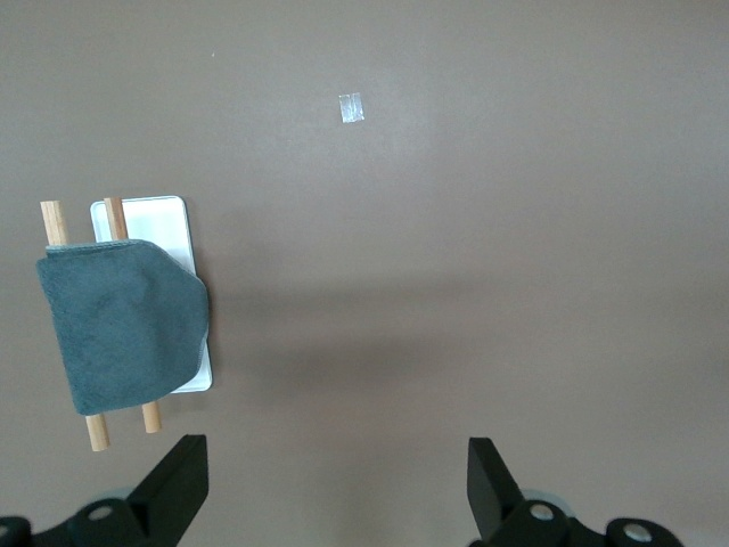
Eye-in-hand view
(1) Report the depth value at point (278,495). Use metres. Leave out the unit.
Solution: 0.587
(2) Compute the depth of point (370,425) in camera coordinates. Use metres. Leave out the unit.
Solution: 0.573
(3) What's the depth to point (533,471) in metres? Leave out the unit.
Solution: 0.592
(4) Depth estimate for point (253,514), please. Use metres. Leave out the unit.
Solution: 0.591
(5) the depth at point (248,37) in metres? Leave out the unit.
Solution: 0.485
(6) Give me the depth of point (399,287). Use metres. Leave out the unit.
Solution: 0.541
(7) depth from camera for point (369,508)
Use metres. Leave out the unit.
Solution: 0.595
